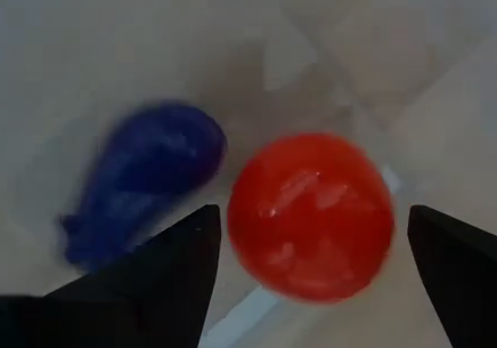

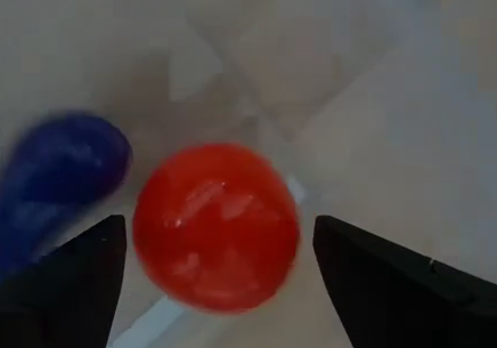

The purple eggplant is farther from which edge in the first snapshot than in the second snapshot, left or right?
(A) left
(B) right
(A) left

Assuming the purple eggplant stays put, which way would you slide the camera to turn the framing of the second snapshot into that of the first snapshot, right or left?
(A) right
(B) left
(B) left

